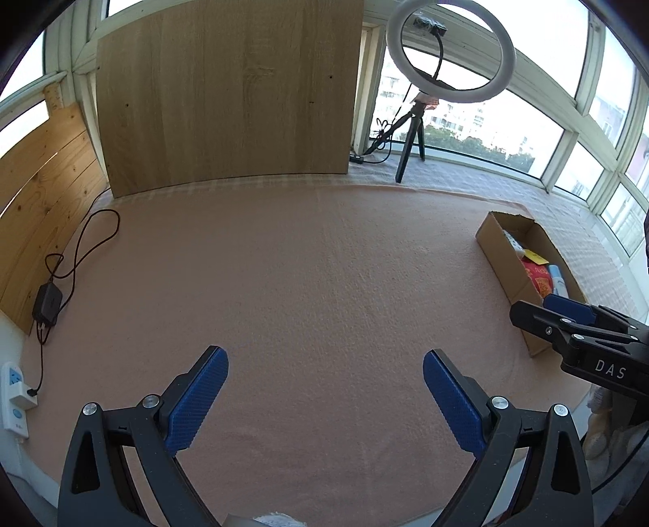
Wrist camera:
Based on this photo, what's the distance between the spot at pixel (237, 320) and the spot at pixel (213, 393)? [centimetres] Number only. 19.0
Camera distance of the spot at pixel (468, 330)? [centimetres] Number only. 28.8
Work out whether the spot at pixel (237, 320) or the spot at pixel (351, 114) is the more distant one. spot at pixel (351, 114)
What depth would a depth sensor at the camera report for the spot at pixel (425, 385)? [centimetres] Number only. 24.1
